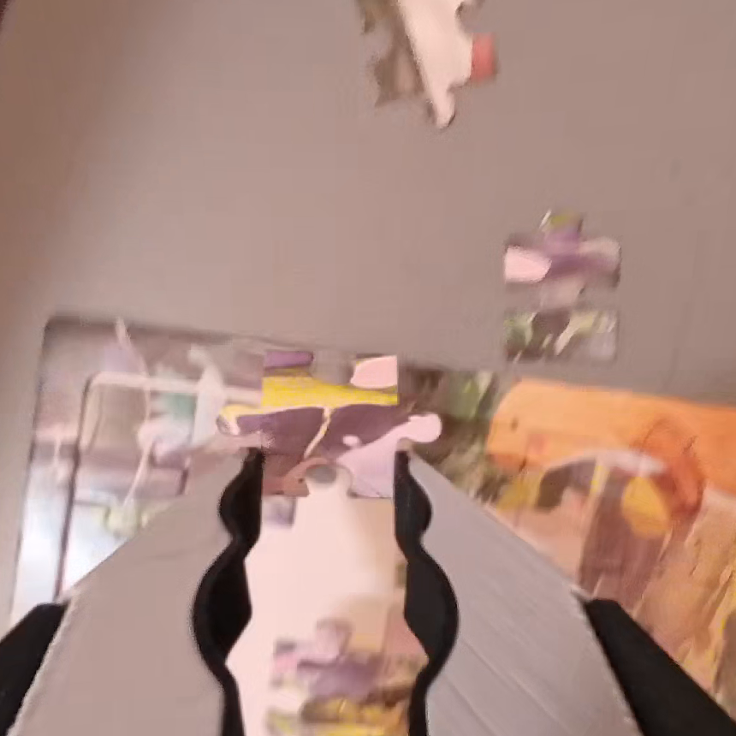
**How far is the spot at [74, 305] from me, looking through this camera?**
roughly 19.8 cm

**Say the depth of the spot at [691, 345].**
roughly 20.2 cm

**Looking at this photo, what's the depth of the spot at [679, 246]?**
roughly 20.8 cm

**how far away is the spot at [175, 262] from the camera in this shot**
roughly 20.2 cm

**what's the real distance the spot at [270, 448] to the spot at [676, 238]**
roughly 12.6 cm

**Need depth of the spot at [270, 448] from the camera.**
roughly 19.2 cm

